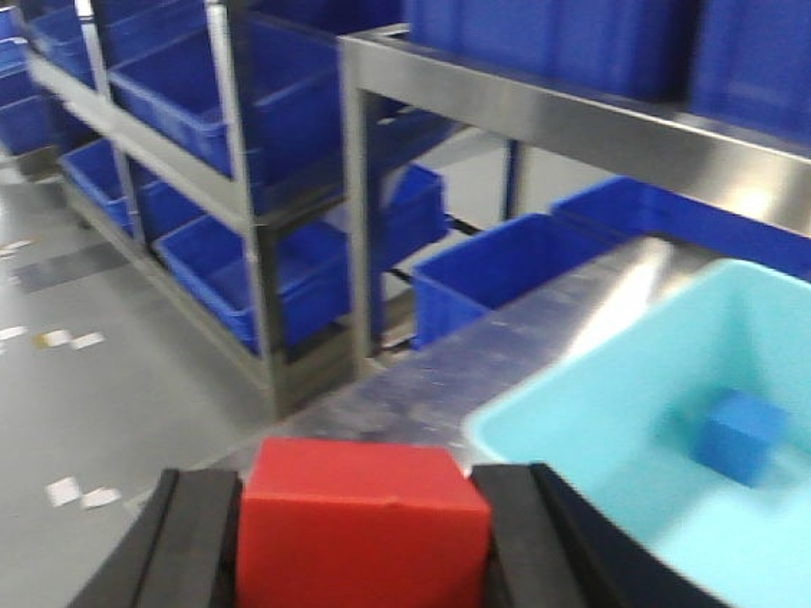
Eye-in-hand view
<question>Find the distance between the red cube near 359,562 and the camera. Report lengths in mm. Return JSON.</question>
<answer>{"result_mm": 94}</answer>
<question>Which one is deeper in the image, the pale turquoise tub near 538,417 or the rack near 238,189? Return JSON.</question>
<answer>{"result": "rack"}</answer>
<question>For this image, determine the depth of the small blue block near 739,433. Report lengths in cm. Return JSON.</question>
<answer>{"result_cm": 37.5}</answer>
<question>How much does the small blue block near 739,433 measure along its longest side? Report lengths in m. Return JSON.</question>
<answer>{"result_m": 0.049}</answer>
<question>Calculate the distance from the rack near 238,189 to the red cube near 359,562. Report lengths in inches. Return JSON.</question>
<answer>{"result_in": 48.1}</answer>
